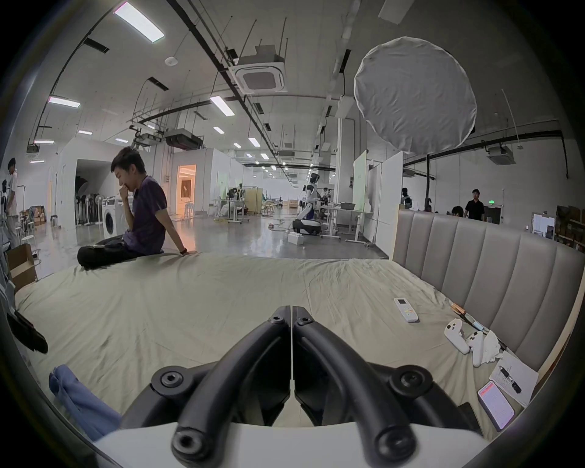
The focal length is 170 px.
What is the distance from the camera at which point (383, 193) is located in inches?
119.84

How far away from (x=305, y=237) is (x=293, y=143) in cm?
444.3

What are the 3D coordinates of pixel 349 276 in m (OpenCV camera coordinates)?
(0.277, 0.206, 0.799)

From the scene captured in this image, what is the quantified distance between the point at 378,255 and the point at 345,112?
153.61 inches

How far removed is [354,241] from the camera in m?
3.749

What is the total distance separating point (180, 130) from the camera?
4.703 metres

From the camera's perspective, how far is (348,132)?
195.77 inches

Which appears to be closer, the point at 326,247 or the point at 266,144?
the point at 326,247

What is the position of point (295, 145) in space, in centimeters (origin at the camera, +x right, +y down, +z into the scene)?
(10.5, -357.2, 637.5)

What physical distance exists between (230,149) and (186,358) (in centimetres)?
747.4

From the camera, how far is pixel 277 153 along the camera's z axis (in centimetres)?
630.6

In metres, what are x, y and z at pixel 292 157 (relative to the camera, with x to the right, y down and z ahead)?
(-0.005, -3.008, 6.336)

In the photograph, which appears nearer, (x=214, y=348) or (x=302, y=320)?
(x=302, y=320)

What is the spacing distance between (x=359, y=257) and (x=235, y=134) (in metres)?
6.420

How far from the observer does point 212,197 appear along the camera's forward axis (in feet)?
19.812

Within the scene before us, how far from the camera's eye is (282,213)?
6.134m

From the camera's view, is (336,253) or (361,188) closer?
(336,253)

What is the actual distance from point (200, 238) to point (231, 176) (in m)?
3.713

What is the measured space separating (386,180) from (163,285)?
348.1 centimetres

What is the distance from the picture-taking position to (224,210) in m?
5.967

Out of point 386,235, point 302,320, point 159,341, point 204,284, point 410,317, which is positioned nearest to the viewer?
point 302,320

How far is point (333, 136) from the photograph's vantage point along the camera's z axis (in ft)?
19.098

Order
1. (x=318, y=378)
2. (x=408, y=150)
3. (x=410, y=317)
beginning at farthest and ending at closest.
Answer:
(x=408, y=150) → (x=410, y=317) → (x=318, y=378)
